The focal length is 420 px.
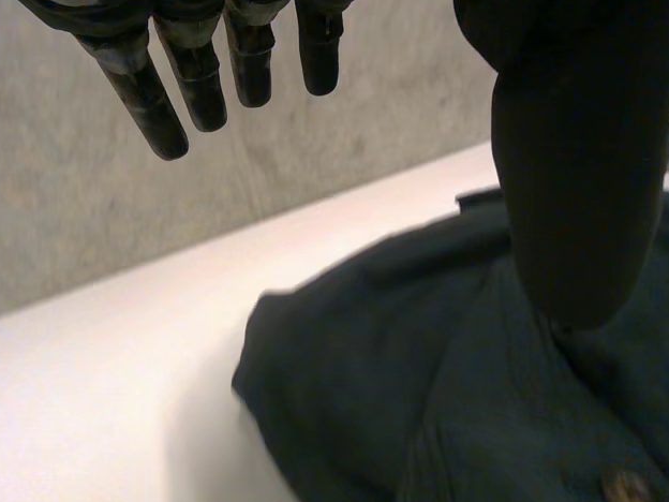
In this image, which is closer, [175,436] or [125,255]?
[175,436]

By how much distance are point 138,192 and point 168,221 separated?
6.1cm

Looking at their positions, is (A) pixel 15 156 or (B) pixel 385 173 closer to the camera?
(A) pixel 15 156

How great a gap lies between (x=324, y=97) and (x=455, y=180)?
261 millimetres

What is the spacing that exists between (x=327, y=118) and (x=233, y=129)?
0.541 feet

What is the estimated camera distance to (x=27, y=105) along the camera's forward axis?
544 mm

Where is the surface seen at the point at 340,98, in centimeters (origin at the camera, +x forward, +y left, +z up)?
(72.7, -1.0, 26.4)

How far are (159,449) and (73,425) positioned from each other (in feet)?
0.324

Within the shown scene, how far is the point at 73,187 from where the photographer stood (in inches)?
23.25

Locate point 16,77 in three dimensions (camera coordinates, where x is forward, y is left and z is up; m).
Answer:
(0.533, 0.405, 0.221)

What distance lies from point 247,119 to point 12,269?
40.1cm

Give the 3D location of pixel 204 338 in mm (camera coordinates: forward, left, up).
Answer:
(409, 127, -85)

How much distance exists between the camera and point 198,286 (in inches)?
20.77

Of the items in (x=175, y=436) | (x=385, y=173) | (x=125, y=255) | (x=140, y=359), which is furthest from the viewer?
(x=385, y=173)

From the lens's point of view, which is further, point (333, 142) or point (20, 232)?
point (333, 142)

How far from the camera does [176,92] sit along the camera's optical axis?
613 millimetres

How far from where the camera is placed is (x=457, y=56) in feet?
2.643

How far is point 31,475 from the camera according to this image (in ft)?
0.947

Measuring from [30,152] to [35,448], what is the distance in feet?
1.363

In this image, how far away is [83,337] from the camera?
1.551 ft

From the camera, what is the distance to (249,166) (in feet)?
2.270

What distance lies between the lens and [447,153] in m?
0.859

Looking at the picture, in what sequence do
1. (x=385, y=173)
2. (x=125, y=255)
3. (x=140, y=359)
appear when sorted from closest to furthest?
(x=140, y=359) < (x=125, y=255) < (x=385, y=173)
